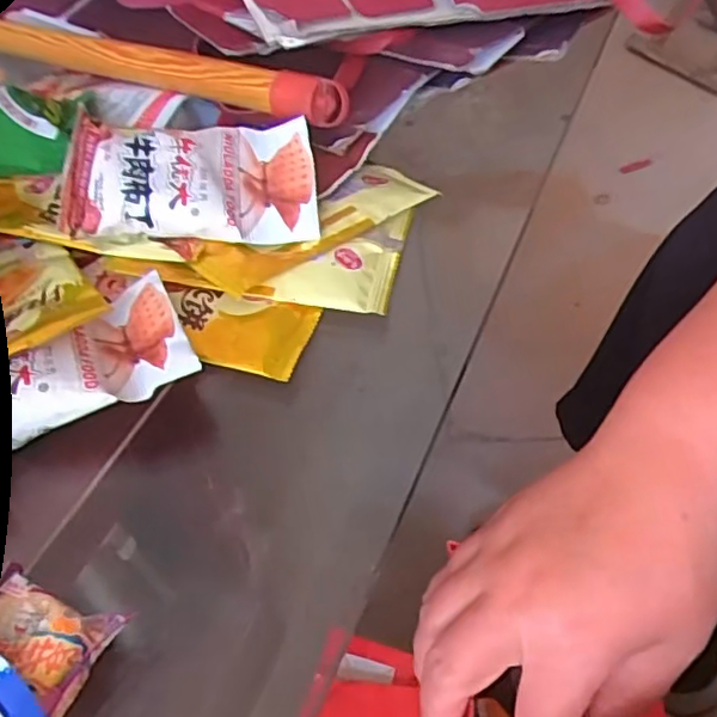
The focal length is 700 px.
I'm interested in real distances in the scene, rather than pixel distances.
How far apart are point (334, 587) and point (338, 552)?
0.037 meters

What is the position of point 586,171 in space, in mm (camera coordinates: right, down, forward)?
(391, -321, 1202)

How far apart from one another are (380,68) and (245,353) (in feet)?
0.718

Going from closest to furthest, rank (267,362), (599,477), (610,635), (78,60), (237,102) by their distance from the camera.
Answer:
(610,635) → (599,477) → (267,362) → (237,102) → (78,60)

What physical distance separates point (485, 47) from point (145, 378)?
294 millimetres

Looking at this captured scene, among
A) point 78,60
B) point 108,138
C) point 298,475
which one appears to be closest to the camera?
point 108,138

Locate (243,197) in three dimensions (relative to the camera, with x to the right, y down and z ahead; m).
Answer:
(-0.064, -0.090, 0.391)

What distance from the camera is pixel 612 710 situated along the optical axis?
28.2 centimetres

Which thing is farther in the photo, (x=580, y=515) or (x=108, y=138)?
(x=108, y=138)

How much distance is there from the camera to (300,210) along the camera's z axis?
0.384 m

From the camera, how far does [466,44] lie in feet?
1.415

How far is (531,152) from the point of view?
32.43 inches

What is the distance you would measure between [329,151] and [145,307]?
0.155 m

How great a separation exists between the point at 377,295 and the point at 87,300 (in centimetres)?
14.5

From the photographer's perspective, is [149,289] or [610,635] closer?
[610,635]

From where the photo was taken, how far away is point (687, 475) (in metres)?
0.267

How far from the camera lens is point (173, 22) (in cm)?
52.7

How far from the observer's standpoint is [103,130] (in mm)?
391

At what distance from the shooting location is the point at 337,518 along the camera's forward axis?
798mm

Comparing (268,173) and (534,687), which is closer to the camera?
(534,687)

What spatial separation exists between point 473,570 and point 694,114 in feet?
4.399

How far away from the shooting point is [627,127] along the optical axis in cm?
128.7

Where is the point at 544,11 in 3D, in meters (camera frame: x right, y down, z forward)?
(0.123, -0.229, 0.462)
